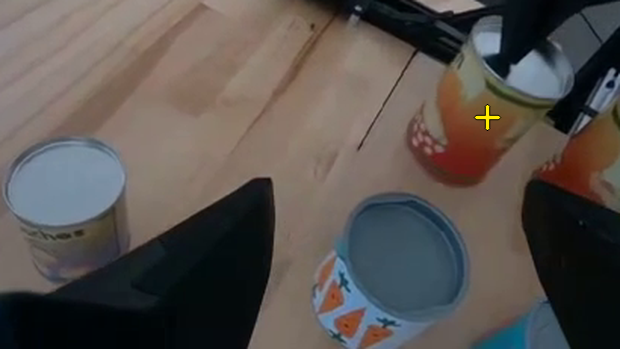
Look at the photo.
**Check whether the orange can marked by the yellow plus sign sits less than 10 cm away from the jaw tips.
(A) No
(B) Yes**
(A)

